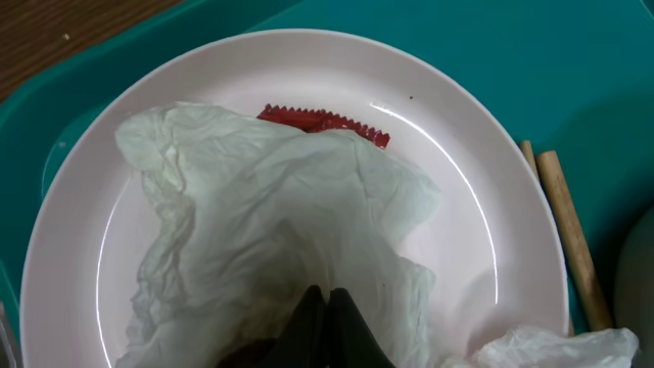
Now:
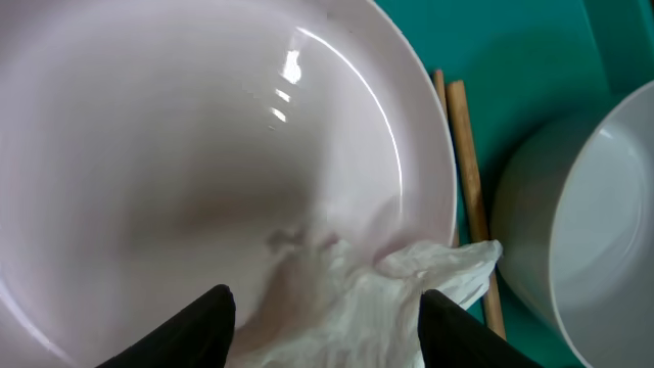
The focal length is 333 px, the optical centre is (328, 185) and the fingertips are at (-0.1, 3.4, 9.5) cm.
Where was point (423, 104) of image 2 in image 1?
[510, 169]
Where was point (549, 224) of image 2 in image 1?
out of view
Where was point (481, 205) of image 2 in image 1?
[598, 289]
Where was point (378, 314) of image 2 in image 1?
out of view
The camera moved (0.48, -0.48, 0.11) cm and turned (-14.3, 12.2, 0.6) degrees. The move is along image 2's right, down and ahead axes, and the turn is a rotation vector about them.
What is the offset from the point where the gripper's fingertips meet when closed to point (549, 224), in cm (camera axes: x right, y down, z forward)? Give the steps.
Match in image 1: out of view, so can't triangulate
Estimated depth ~ 11.0 cm
Right of the camera = (x - centre x) * depth / focal length = (549 - 328) * 11.0 / 333 = 7.3 cm
Down from the camera = (y - centre y) * depth / focal length = (224 - 185) * 11.0 / 333 = 1.3 cm
From the fingertips = (right, down, depth) - fingertips = (7.3, 1.3, 11.0) - (-0.1, 3.4, 9.5) = (7.4, -2.1, 1.5) cm
Between the fingers? no
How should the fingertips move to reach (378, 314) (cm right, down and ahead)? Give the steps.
Match in image 1: out of view, so can't triangulate
Estimated depth ~ 12.5 cm
Right of the camera = (x - centre x) * depth / focal length = (378 - 328) * 12.5 / 333 = 1.9 cm
Down from the camera = (y - centre y) * depth / focal length = (314 - 185) * 12.5 / 333 = 4.8 cm
From the fingertips = (right, down, depth) - fingertips = (1.9, 4.8, 12.5) - (-0.1, 3.4, 9.5) = (2.0, 1.4, 3.0) cm
Between the fingers? no
